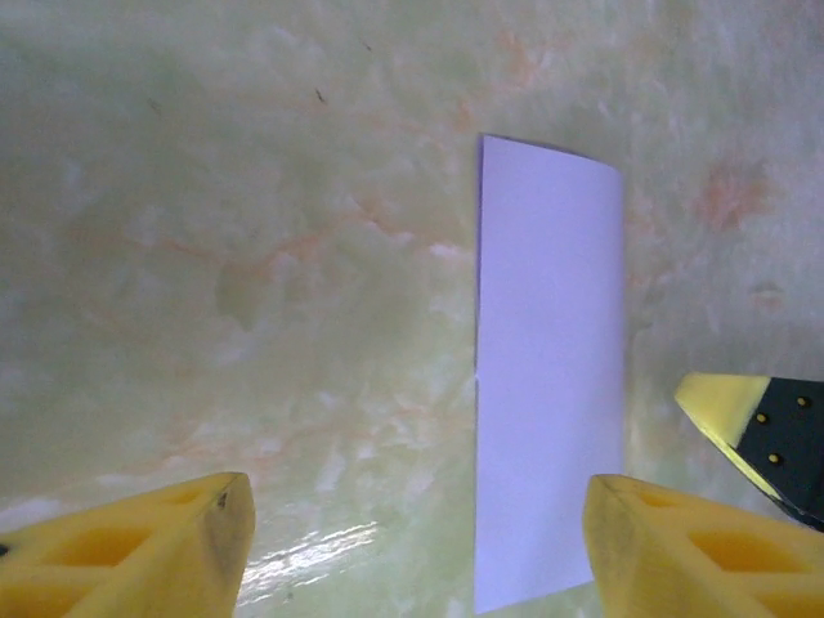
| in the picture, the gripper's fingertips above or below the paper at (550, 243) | Below. |
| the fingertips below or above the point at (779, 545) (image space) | Above. |
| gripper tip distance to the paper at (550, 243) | 0.171 m. |
